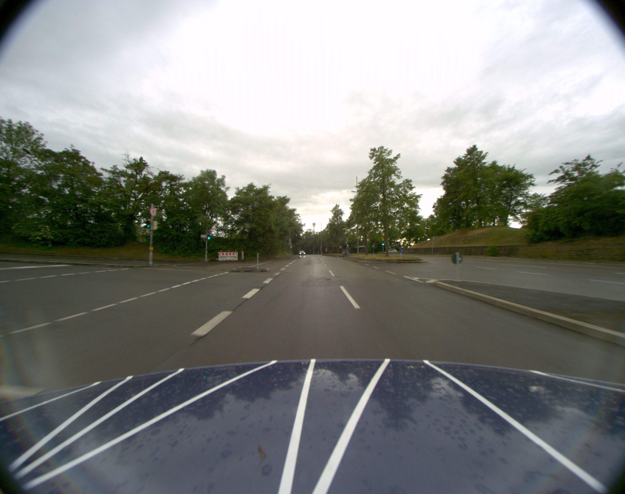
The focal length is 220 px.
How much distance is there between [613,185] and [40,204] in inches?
1917

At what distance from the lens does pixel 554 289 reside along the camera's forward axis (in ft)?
23.5

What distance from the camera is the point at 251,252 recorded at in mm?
28420

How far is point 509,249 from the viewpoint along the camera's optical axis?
77.2ft

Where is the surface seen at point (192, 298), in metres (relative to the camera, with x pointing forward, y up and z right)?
(7.07, -1.56, -3.90)

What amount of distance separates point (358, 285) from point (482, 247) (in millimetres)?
26693

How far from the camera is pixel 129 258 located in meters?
21.0

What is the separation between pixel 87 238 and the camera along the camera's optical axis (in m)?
22.0

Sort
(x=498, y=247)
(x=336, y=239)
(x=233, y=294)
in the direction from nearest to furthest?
(x=233, y=294) < (x=498, y=247) < (x=336, y=239)

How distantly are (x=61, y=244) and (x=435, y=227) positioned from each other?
6783 centimetres

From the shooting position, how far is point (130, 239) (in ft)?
82.3

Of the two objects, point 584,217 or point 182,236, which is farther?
point 182,236

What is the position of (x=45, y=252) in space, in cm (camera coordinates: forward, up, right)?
(2024, -30, -2476)

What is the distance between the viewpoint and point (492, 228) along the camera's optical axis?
32.6 metres

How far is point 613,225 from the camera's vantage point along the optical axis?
16.0m

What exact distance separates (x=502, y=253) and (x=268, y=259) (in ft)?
90.4

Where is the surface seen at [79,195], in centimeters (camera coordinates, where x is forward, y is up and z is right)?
(2126, 520, -2270)

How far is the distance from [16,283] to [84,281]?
5.55 ft

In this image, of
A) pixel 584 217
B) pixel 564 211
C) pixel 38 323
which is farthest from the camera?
pixel 564 211

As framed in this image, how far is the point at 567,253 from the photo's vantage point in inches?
717

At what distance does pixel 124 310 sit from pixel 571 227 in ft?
99.1

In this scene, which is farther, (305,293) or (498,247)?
(498,247)

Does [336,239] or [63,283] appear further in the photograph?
[336,239]
